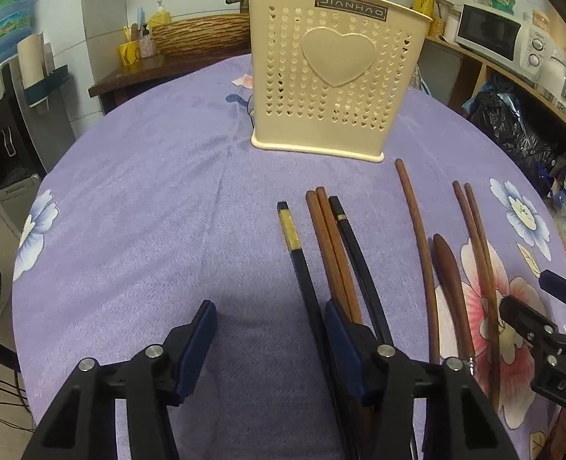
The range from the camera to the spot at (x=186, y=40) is 21.2 inches.
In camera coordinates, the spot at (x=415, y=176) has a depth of 8.6 inches.
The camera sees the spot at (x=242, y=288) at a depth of 5.2 inches.
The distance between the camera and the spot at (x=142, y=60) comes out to 26.9 inches.
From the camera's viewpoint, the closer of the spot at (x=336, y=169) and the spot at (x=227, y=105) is the spot at (x=336, y=169).
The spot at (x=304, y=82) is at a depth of 6.7 inches.
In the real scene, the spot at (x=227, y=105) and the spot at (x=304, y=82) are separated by 5.9 inches, point to point.
